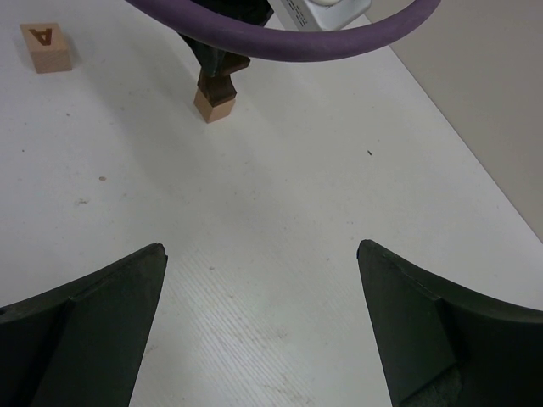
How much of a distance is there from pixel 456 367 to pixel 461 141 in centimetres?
55.7

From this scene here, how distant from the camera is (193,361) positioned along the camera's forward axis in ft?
0.929

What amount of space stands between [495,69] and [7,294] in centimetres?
60.2

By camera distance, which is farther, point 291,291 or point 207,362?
point 291,291

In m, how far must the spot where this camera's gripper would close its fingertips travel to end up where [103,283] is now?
0.068

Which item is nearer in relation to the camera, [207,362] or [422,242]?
[207,362]

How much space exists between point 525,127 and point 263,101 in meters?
0.372

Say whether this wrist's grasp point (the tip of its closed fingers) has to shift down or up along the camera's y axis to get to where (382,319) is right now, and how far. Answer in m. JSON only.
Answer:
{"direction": "down", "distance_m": 0.021}

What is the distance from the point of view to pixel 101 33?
0.351 m

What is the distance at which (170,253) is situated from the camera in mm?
306

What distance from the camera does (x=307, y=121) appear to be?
0.422m

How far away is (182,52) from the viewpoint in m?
0.383

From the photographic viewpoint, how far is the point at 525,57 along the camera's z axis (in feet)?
1.393

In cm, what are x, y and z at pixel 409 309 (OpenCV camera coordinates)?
(3.9, 2.9, 9.5)

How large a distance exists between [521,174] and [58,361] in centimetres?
60.9

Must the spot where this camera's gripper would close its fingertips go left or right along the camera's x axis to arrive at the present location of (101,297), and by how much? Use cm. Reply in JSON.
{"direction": "left", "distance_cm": 4.3}

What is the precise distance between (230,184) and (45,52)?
203mm

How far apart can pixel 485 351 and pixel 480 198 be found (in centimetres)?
52.9

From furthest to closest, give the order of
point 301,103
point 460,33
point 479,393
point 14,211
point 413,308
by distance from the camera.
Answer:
point 460,33, point 301,103, point 14,211, point 413,308, point 479,393

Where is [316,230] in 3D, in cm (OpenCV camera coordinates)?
(4.8, 2.7, 37.4)

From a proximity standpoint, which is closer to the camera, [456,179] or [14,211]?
[14,211]

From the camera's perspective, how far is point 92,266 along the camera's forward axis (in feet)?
0.908

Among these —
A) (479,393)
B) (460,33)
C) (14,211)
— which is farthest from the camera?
(460,33)

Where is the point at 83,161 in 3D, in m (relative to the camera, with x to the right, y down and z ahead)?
(-0.172, -0.040, 0.302)

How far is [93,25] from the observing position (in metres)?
0.350

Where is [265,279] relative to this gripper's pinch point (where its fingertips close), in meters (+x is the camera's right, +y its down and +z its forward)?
(-0.002, 0.054, 0.183)

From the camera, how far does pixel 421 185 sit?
466 mm
